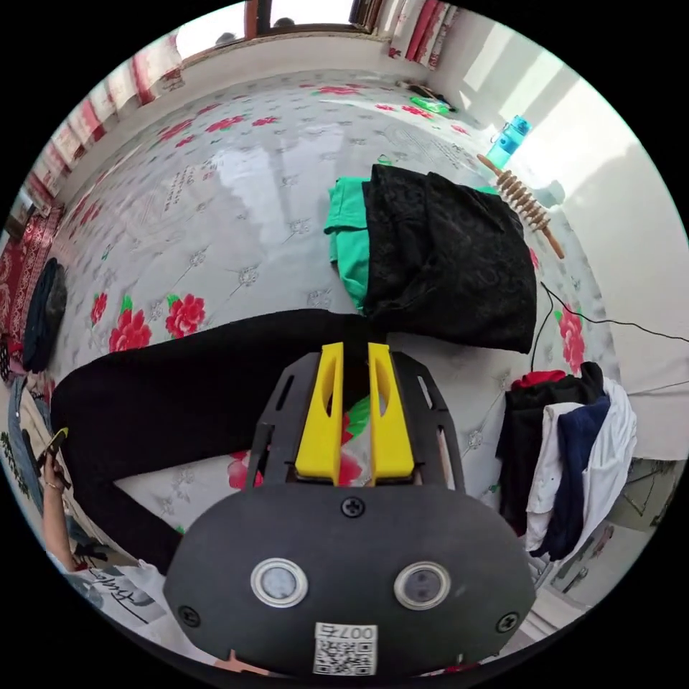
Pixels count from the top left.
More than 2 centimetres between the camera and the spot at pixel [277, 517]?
Yes.
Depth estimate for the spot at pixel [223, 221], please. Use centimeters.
30.1 centimetres.
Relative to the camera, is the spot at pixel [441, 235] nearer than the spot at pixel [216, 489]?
Yes.
